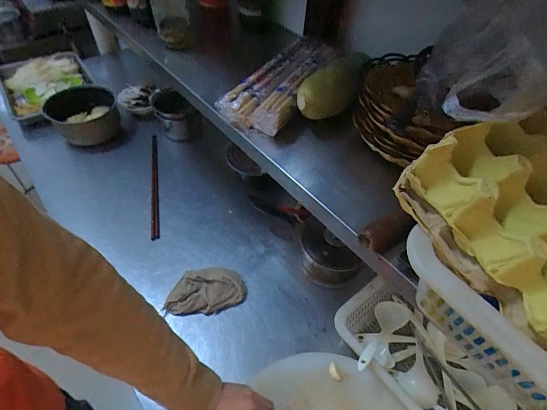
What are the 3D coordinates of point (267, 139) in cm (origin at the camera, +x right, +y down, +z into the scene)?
(-1.0, -9.9, 50.6)

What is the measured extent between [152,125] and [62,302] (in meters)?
0.805

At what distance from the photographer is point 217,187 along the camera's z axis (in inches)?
37.19

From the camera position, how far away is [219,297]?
0.734 metres

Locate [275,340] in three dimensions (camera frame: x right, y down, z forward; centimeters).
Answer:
(0.4, 28.1, 69.9)

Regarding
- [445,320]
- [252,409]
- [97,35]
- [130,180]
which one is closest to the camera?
[445,320]

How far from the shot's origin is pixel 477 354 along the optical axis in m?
0.289

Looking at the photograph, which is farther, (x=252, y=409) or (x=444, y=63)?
(x=252, y=409)

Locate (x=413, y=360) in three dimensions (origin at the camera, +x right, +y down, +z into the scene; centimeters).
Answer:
(27.6, 30.8, 66.4)

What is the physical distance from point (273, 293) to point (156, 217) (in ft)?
1.202

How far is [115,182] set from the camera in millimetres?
971

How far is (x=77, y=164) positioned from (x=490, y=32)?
103.5 centimetres

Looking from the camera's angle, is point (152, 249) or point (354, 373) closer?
point (354, 373)

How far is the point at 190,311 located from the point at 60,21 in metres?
1.301

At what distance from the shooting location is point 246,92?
459 mm

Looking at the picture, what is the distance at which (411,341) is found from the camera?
0.690 metres

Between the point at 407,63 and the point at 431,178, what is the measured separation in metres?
0.314

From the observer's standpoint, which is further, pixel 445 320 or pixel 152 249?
pixel 152 249

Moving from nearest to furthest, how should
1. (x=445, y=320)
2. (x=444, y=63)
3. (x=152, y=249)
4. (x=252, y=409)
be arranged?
(x=445, y=320) → (x=444, y=63) → (x=252, y=409) → (x=152, y=249)

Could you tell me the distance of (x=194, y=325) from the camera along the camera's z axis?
2.337 feet

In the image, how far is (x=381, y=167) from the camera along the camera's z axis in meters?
0.449

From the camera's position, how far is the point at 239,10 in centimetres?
62.2
